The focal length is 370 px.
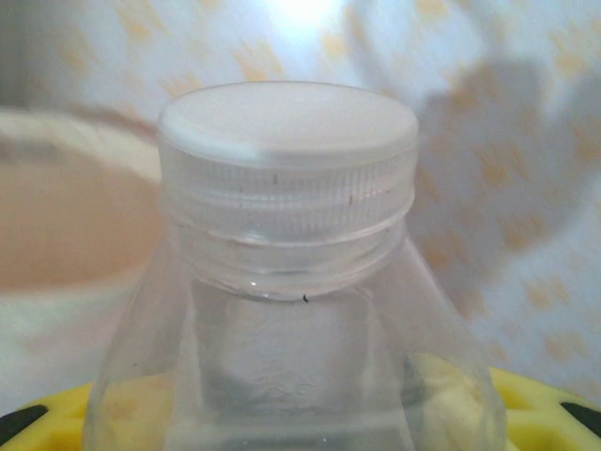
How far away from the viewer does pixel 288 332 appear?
0.181 meters

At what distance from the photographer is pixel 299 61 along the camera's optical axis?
0.393m

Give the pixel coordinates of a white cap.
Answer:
[286,122]

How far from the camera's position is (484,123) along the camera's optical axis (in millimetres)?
386

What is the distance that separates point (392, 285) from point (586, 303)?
1.098ft

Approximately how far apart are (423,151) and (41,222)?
40.2 cm

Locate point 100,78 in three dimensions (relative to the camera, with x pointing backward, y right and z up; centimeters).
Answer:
(-44.5, -23.8, 18.0)

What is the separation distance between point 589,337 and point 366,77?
0.443m

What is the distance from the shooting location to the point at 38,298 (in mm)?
209

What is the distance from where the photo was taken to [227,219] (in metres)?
0.180

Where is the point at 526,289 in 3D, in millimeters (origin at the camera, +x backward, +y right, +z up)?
(-466, 293, -81)

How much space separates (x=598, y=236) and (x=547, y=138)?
13.7 cm

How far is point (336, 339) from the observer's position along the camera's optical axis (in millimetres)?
179

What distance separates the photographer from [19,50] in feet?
1.405

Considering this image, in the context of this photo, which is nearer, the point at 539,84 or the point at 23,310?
the point at 23,310

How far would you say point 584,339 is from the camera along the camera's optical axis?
483mm

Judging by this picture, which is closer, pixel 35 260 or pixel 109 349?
pixel 109 349

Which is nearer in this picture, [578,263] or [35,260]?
[35,260]
